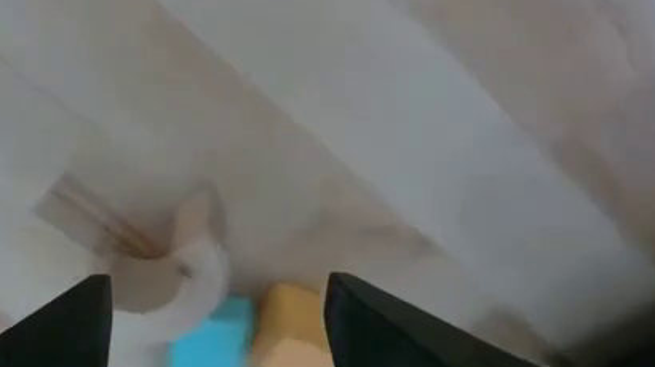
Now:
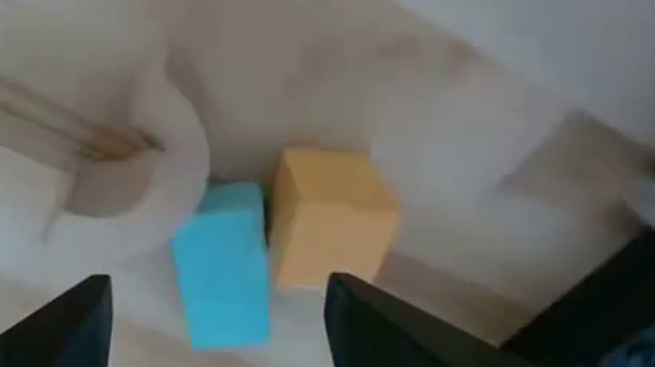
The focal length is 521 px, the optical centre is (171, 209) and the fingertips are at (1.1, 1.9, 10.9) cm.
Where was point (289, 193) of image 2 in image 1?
[275, 318]
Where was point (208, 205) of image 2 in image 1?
[211, 316]
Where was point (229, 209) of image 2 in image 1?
[225, 320]
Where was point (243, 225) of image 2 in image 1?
[233, 334]
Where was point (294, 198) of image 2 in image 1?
[278, 324]
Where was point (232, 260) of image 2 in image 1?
[217, 359]
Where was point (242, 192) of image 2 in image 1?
[237, 306]
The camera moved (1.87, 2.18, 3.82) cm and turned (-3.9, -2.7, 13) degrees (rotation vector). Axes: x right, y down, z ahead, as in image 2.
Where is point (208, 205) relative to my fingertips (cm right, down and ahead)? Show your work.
In image 1: (211, 316)
Lens distortion: small
Corrected for the turn = (211, 316) rotated by (3.9, 2.7, -13) degrees = (254, 266)
Shift in y = 266 - 205 = 61 px
Pixels from centre = 266 - 209 = 57 px
Depth = (focal length * move down - pixels from centre * move ahead) / shift = (521 * 2.18 - 57 * 3.82) / 61 = (1135.78 - 217.74) / 61 = 918.04 / 61 = 15.0 cm
Right of the camera = (x - centre x) * depth / focal length = (208 - 171) * 15.0 / 521 = 1.1 cm
Down from the camera = (y - centre y) * depth / focal length = (205 - 209) * 15.0 / 521 = -0.1 cm
From the fingertips = (right, down, depth) - fingertips = (1.1, -0.1, 15.0) - (1.1, 1.9, 10.9) = (0.0, -2.0, 4.1) cm
If I closed now, would that point be between the fingertips? no
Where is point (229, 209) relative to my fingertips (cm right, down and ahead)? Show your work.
In image 1: (225, 320)
Lens distortion: small
Corrected for the turn = (225, 320) rotated by (3.9, 2.7, -13) degrees = (269, 267)
Shift in y = 267 - 209 = 58 px
Pixels from centre = 267 - 209 = 58 px
Depth = (focal length * move down - pixels from centre * move ahead) / shift = (521 * 2.18 - 58 * 3.82) / 58 = (1135.78 - 221.56) / 58 = 914.22 / 58 = 15.8 cm
Right of the camera = (x - centre x) * depth / focal length = (229 - 171) * 15.8 / 521 = 1.8 cm
Down from the camera = (y - centre y) * depth / focal length = (209 - 209) * 15.8 / 521 = 0.0 cm
From the fingertips = (right, down, depth) - fingertips = (1.8, 0.0, 15.8) - (1.1, 1.9, 10.9) = (0.7, -1.9, 4.9) cm
If I closed now, would that point be between the fingertips? no
